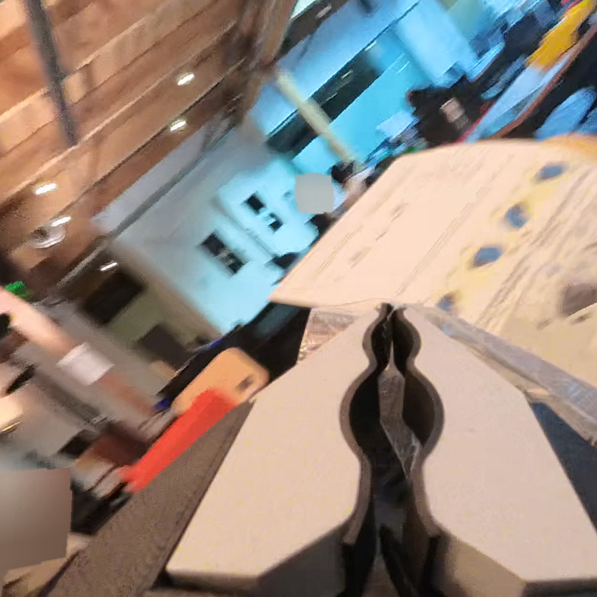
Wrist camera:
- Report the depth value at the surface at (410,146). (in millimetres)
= 4435
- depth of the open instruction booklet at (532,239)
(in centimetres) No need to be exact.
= 43
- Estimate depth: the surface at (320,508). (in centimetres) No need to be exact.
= 7
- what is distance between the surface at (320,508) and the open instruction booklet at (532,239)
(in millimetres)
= 432
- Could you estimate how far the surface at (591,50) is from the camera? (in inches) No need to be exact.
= 98
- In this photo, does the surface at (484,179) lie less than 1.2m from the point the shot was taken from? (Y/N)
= Y.
